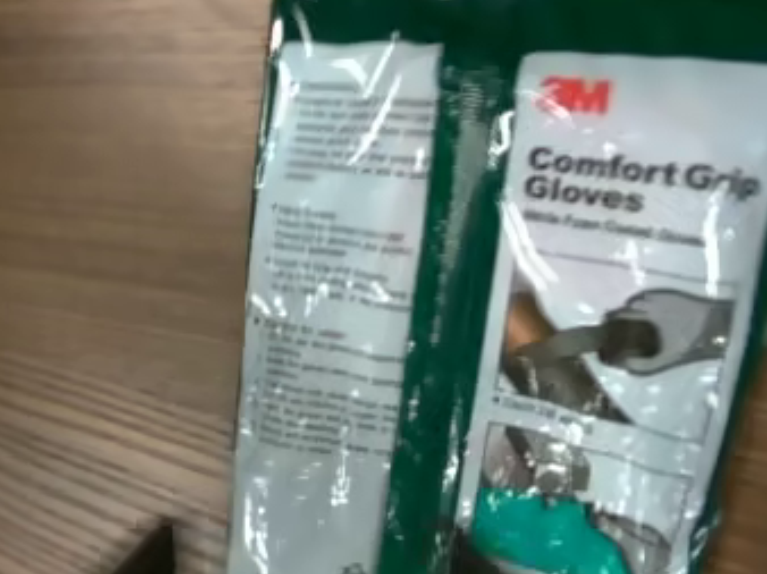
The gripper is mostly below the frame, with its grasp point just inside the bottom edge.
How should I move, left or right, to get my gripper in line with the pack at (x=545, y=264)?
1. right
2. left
1
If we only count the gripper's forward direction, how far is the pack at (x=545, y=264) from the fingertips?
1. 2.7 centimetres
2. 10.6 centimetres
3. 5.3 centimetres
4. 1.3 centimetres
2
